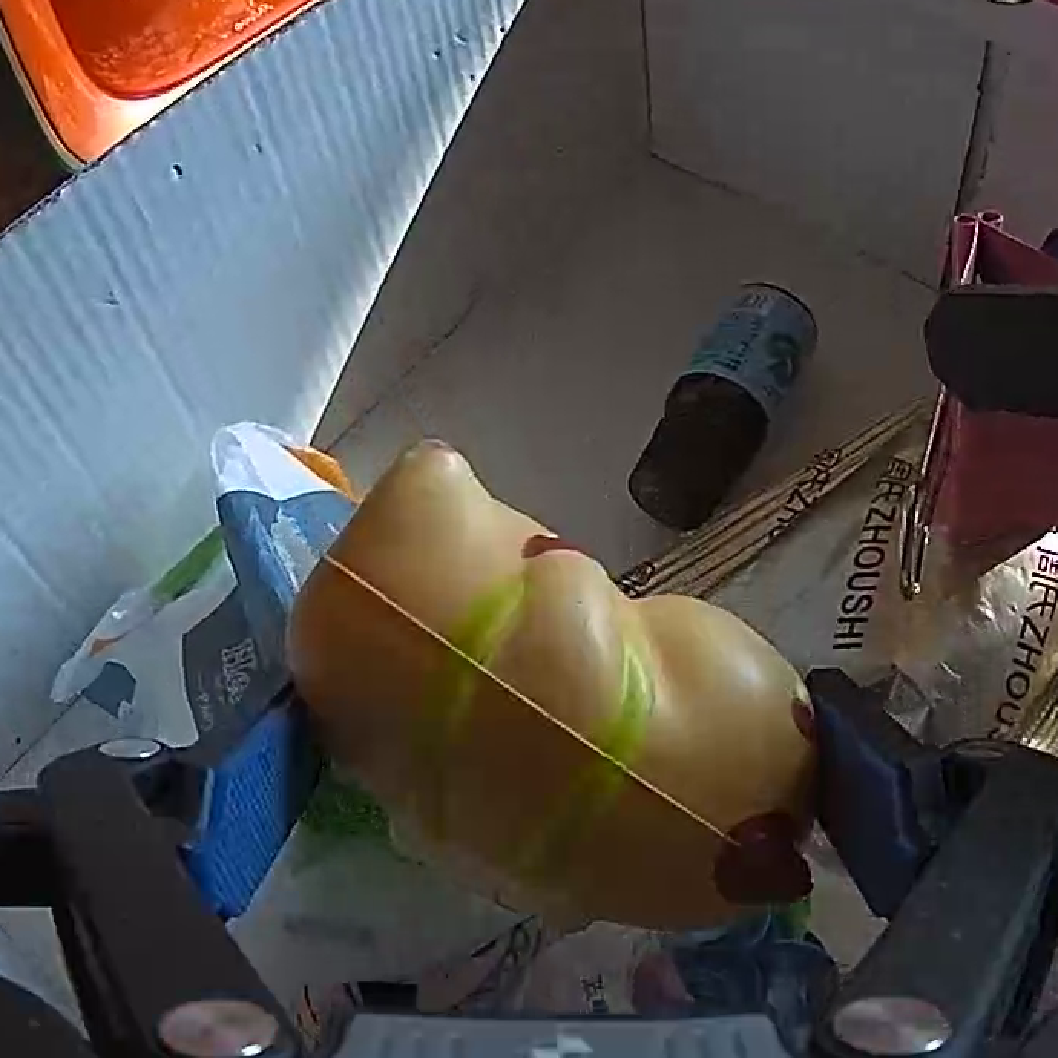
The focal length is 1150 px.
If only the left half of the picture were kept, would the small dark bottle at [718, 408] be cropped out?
yes
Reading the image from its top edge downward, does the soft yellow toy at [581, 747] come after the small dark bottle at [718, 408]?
yes
